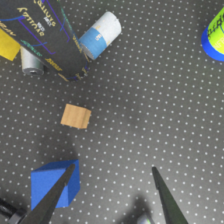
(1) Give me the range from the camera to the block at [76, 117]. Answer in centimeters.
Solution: 16
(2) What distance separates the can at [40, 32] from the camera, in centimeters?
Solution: 10
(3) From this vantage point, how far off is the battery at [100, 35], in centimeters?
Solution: 17
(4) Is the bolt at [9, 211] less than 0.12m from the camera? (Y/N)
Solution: N
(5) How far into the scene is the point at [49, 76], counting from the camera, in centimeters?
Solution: 20
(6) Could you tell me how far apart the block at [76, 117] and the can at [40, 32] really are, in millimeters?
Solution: 94
